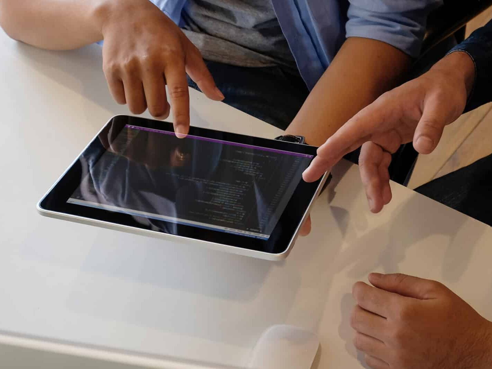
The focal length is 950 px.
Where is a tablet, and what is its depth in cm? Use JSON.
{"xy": [189, 186], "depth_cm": 89.6}
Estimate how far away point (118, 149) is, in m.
0.939
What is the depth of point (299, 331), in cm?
84.0
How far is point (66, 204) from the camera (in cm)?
87.6
